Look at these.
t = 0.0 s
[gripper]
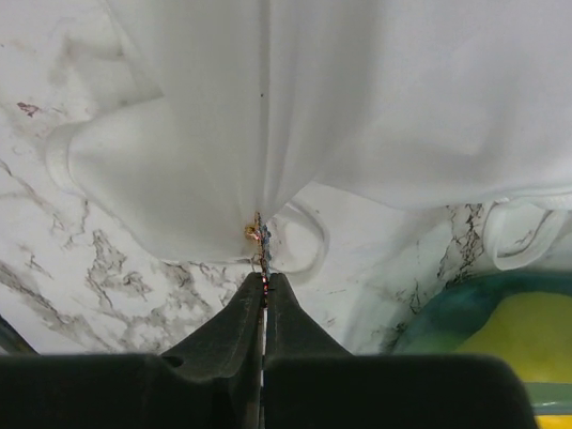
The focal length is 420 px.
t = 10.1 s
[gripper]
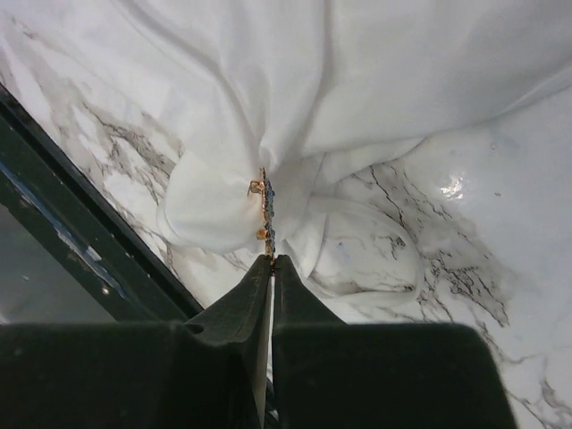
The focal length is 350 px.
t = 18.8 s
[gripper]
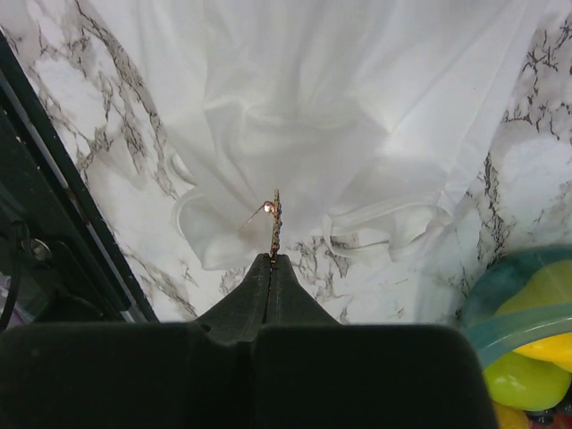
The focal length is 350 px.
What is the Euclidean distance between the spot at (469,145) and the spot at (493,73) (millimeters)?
Around 44 millimeters
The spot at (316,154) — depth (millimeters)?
Around 223 millimeters
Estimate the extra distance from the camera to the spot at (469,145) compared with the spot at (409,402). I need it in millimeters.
Around 187 millimeters
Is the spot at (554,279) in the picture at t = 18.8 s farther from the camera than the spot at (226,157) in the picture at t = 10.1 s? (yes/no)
Yes
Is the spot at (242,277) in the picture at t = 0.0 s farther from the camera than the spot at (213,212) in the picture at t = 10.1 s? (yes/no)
Yes
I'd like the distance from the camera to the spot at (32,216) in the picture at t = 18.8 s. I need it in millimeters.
Around 325 millimeters
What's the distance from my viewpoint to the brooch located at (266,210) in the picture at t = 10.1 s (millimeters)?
Around 150 millimeters
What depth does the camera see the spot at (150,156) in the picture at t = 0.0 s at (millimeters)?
Around 182 millimeters
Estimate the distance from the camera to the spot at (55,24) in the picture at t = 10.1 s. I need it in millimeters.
Around 199 millimeters
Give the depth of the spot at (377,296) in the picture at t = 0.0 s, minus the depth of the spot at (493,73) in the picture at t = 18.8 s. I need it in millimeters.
78 millimeters
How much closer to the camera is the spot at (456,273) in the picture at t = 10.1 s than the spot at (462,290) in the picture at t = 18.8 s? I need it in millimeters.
120 millimeters
